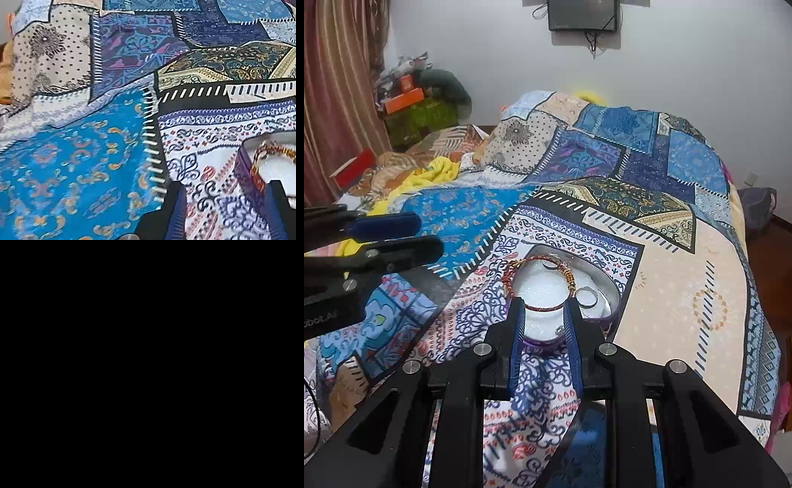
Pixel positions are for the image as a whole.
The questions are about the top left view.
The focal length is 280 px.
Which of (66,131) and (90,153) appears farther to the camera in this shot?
(66,131)

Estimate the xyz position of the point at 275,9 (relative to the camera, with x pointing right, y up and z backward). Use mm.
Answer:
(330, 305, -645)

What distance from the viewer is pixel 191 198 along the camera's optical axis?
0.772 feet

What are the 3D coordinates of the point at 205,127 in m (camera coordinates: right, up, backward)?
(0.061, -0.008, -0.287)

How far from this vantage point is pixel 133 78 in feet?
1.485

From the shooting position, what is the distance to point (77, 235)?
22.2 centimetres

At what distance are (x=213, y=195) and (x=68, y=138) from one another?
0.573 ft

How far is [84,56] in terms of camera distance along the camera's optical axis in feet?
1.885

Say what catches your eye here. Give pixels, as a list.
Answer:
- bracelet [283,151]

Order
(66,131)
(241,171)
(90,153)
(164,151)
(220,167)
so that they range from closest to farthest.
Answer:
(241,171)
(220,167)
(164,151)
(90,153)
(66,131)

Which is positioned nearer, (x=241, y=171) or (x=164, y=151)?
(x=241, y=171)

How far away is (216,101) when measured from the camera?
0.305 m

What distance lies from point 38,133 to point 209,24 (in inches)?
18.23

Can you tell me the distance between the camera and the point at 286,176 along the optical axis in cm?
20.5

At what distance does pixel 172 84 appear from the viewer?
33.1 cm

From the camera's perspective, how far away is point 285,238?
0.240 ft

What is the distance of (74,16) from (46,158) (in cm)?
43.0

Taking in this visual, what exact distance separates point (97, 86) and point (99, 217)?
1.017 ft
